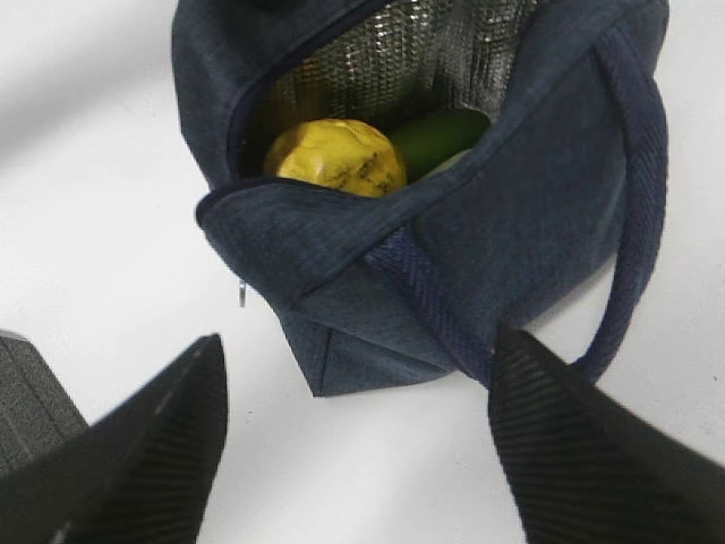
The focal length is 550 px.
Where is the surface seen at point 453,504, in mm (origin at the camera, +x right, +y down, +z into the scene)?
(46, 132, 291)

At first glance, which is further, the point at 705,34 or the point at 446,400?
the point at 705,34

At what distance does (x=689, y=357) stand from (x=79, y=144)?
1.478ft

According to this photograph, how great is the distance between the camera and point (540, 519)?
0.095 m

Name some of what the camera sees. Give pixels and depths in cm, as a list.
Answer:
- bag (453, 261): 19.2 cm

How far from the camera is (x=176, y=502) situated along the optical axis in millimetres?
89

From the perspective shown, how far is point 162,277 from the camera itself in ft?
1.241

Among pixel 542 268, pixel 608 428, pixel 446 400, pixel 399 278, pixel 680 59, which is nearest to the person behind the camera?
pixel 608 428

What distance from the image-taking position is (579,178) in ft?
0.717

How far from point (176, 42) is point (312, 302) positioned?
0.125 metres

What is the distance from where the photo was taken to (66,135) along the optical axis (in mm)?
447

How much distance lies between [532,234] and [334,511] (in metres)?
0.183

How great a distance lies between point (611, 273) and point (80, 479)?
1.096 feet

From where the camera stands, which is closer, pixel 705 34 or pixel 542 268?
pixel 542 268

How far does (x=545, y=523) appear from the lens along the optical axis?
3.69 inches

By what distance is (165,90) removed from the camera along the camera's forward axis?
0.465m

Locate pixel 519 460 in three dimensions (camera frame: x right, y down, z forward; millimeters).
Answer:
(29, 39, 105)

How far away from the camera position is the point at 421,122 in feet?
1.179
